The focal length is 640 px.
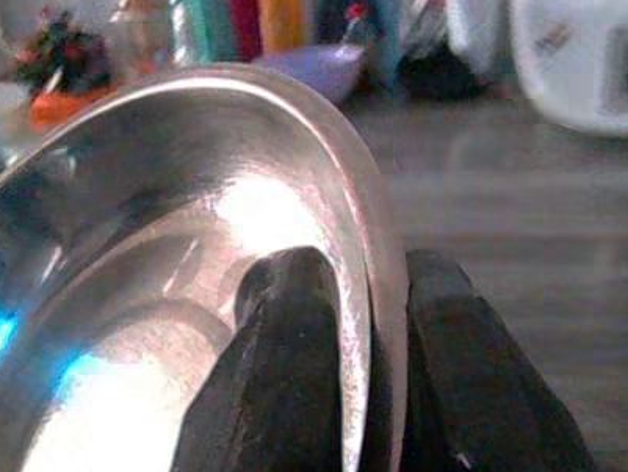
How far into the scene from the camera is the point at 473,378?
0.067 m

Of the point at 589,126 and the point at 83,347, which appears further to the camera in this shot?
the point at 589,126

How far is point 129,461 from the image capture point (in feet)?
0.471

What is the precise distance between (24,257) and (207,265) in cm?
6.2

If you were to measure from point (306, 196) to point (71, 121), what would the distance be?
0.075m

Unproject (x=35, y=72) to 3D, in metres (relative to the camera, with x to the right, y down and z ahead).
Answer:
(-0.383, -0.223, 0.860)

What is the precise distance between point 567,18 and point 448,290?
547 mm

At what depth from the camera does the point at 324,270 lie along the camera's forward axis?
88 mm

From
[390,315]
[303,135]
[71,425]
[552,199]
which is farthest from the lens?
[552,199]

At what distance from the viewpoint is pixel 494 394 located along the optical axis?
65 mm

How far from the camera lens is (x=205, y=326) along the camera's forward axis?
0.496ft

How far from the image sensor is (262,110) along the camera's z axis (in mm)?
130

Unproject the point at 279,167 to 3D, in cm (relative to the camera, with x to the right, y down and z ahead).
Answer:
(-0.8, -1.5, 14.1)

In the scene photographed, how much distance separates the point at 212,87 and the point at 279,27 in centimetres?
71.1

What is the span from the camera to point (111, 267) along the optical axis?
18.2cm

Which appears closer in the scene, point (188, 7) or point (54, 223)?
point (54, 223)

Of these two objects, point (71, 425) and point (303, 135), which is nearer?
point (303, 135)

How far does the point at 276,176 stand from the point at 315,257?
5.7 cm

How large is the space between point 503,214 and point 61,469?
34.9cm

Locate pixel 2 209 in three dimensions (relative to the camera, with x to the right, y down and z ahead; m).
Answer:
(-0.089, -0.008, 0.178)

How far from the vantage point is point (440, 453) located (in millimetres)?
63

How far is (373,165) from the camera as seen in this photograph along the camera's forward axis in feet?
0.339

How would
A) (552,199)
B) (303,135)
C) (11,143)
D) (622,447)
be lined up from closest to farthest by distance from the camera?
(303,135), (622,447), (552,199), (11,143)
